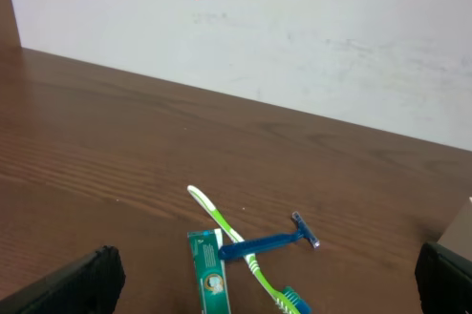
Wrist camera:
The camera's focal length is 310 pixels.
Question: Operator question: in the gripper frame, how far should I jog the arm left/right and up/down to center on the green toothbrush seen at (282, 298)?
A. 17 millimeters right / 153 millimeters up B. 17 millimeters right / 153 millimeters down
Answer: B

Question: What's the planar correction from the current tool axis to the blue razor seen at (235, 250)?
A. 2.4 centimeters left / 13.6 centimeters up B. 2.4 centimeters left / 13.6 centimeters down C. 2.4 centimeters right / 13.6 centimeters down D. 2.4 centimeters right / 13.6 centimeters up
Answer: B

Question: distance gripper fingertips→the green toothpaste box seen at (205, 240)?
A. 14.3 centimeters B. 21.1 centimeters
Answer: B

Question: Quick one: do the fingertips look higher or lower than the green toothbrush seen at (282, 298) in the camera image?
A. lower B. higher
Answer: B

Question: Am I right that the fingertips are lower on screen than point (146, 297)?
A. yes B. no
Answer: B

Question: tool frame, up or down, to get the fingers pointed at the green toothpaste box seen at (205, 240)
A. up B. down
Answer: B

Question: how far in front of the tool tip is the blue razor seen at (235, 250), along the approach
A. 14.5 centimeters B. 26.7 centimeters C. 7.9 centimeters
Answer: A

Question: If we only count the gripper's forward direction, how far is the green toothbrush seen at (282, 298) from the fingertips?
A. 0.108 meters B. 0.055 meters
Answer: A

